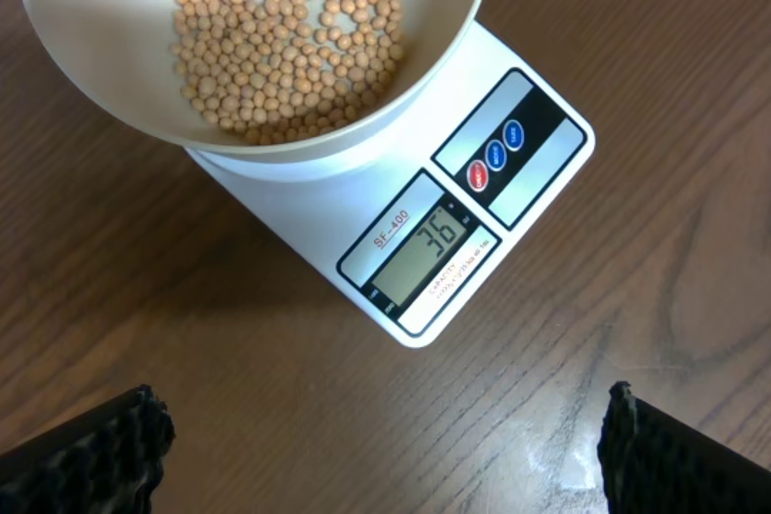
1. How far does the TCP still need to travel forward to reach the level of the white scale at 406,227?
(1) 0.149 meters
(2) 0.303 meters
(1)
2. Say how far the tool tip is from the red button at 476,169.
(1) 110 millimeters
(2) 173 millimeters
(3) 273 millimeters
(2)
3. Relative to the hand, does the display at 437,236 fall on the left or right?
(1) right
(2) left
(1)
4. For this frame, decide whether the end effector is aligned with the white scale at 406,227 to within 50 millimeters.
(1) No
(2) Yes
(2)
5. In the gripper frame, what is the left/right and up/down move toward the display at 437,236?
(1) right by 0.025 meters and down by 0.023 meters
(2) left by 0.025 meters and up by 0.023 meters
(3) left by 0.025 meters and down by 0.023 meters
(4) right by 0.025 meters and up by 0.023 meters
(1)
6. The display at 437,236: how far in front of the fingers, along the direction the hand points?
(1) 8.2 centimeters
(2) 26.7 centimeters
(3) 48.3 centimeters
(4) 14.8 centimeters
(4)
